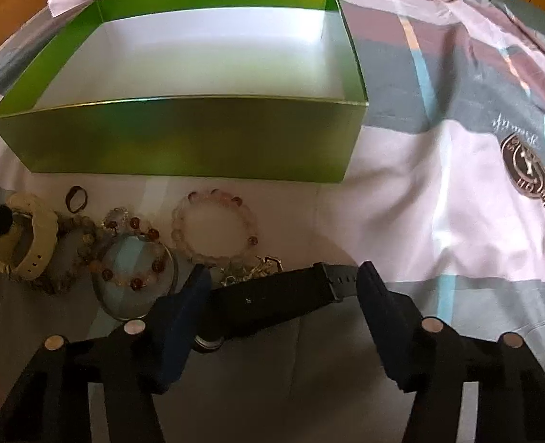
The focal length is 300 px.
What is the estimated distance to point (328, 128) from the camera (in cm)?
15.1

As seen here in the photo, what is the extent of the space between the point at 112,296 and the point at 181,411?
0.264ft

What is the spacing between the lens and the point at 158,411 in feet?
0.43

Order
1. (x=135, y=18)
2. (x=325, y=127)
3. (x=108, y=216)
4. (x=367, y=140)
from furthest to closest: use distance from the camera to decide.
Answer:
(x=135, y=18)
(x=367, y=140)
(x=108, y=216)
(x=325, y=127)

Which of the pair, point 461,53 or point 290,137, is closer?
point 290,137

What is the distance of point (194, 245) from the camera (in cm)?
17.7

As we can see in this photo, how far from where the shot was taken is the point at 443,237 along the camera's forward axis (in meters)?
0.18

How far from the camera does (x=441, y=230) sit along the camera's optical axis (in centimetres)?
17.9

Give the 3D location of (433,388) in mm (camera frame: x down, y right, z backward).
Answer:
(40, 36, -53)

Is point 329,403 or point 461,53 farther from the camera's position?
point 461,53

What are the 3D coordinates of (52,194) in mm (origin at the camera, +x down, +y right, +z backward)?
(-17, -180, -192)

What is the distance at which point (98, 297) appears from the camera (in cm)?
16.0

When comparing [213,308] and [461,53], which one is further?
[461,53]

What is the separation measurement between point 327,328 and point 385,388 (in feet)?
0.16

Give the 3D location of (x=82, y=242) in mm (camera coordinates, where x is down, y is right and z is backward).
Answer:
(17, -132, -175)

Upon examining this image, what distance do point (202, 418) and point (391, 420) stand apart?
10.3cm

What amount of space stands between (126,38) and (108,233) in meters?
0.26

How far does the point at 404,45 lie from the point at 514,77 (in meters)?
0.19

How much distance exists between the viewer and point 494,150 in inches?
7.81

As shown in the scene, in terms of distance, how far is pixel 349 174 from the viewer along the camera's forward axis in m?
0.20

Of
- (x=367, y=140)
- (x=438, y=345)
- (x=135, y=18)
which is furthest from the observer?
(x=135, y=18)

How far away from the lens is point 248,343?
0.15m

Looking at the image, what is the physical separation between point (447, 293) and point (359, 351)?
0.07 m
